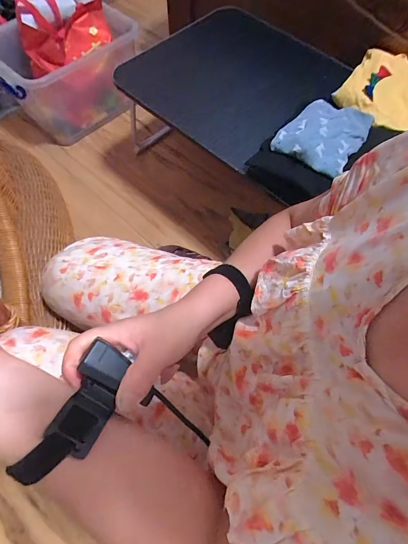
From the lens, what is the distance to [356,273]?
27.4 centimetres

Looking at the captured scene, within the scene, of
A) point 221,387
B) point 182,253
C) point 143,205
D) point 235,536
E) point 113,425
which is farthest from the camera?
point 143,205

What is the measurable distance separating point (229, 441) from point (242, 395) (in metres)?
0.052

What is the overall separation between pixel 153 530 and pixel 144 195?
3.190ft

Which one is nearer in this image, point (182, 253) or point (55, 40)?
point (182, 253)

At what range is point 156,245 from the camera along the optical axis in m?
0.986

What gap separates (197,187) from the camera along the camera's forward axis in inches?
44.25

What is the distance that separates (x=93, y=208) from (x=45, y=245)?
1.620 ft

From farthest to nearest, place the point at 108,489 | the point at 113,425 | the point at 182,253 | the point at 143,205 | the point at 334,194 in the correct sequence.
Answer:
the point at 143,205, the point at 182,253, the point at 334,194, the point at 113,425, the point at 108,489

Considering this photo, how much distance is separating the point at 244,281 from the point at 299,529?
0.239m

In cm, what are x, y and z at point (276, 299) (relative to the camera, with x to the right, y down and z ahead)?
(7.4, 2.9, 33.3)

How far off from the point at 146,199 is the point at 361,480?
100.2cm

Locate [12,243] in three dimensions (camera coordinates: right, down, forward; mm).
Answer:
(-306, -46, 518)

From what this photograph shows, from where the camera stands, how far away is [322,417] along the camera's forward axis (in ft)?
0.784

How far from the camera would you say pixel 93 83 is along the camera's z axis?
1087 millimetres

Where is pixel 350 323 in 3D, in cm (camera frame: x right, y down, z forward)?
(11.9, 4.2, 26.3)

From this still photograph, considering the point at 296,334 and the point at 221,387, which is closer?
the point at 296,334

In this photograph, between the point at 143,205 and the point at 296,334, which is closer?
the point at 296,334

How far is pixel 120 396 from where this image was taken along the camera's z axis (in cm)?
26.6

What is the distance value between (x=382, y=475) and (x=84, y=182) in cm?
108.9

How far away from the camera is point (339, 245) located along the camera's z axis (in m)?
0.306

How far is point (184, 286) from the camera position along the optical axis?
49.3 cm

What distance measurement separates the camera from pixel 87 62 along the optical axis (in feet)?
3.350
